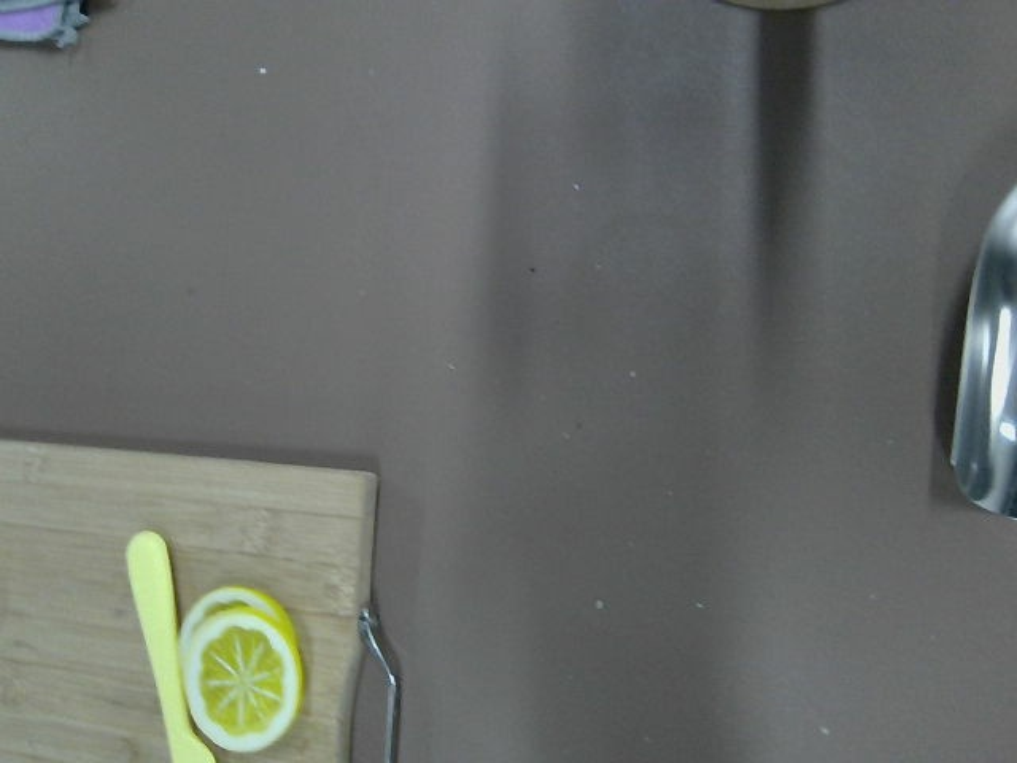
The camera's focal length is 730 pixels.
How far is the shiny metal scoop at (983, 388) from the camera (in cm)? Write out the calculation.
Actual size ≈ 10.2 cm
Edge pixels: (983, 242), (983, 506)
Apparent size = 506 - 242 = 264 px
Distance = focal length * actual size / apparent size = 730 * 10.2 / 264 = 28.2 cm
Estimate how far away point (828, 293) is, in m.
0.32
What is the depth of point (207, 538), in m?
0.35
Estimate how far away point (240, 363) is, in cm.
37.8
